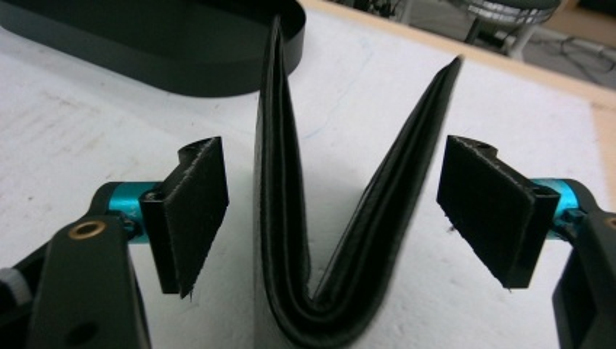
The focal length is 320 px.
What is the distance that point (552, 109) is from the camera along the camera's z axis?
0.874 feet

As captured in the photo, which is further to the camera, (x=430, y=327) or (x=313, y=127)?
(x=313, y=127)

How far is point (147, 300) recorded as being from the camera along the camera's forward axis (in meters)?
0.140

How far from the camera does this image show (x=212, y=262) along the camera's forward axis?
0.503 ft

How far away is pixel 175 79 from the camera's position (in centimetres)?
22.1

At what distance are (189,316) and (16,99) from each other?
0.648 ft

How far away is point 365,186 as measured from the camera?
0.193 m

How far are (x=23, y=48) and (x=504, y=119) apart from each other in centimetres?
38.6

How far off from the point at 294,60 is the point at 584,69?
6.592 feet

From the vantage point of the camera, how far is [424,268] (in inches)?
6.38

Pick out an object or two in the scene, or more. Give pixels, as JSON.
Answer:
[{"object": "black wallet", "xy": [369, 237]}]

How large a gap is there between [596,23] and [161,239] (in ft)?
8.128

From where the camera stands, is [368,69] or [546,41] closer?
[368,69]

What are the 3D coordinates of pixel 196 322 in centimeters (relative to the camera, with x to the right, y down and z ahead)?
(-4.8, 6.4, 13.6)

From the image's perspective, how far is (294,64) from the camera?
0.850ft

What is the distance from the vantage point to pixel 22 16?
23.9 cm

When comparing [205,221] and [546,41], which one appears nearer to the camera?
[205,221]

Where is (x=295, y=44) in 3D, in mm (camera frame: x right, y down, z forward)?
(-9, -101, 246)
